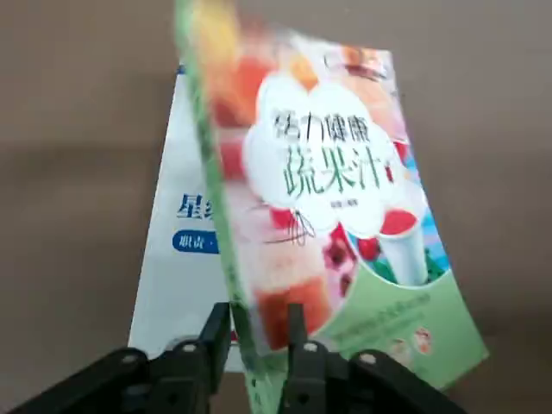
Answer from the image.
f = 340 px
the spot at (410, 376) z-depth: 0.094 m
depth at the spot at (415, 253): 0.225 m
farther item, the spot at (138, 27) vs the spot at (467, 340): the spot at (138, 27)
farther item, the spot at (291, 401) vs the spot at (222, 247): the spot at (222, 247)
